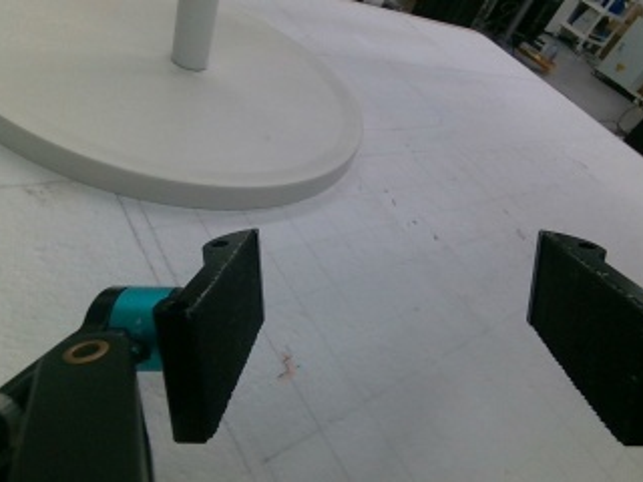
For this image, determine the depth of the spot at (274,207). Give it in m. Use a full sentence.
From where the picture was taken, the spot at (274,207) is about 0.205 m away.

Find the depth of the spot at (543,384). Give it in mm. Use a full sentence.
The distance from the camera to the spot at (543,384) is 187 mm.

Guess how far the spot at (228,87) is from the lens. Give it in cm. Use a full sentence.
From the lens, the spot at (228,87) is about 24.4 cm away.

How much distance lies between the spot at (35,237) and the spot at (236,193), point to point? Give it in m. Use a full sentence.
Going straight from the spot at (35,237) to the spot at (236,193) covers 0.073 m.

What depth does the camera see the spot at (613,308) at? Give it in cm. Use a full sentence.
The camera is separated from the spot at (613,308) by 7.2 cm.

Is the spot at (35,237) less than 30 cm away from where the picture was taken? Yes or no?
Yes

